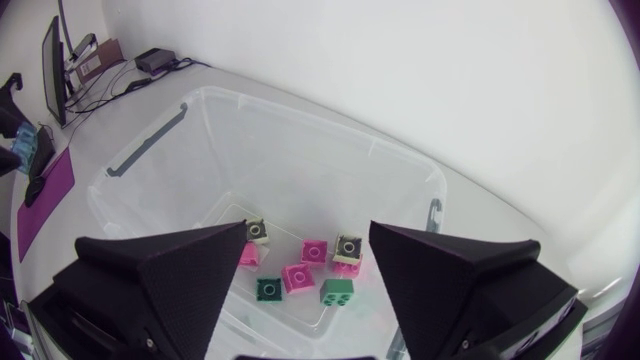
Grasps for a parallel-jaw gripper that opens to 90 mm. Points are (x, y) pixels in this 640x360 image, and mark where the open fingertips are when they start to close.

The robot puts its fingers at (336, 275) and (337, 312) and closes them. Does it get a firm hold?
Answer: Yes

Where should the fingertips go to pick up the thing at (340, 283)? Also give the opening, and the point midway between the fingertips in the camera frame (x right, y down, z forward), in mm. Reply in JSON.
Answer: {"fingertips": [[335, 270], [335, 317]], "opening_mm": 62, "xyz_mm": [30, 151, 244]}

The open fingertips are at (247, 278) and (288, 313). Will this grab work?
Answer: Yes

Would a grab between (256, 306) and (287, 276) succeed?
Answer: No

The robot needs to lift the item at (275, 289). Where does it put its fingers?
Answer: [[269, 270], [275, 312]]

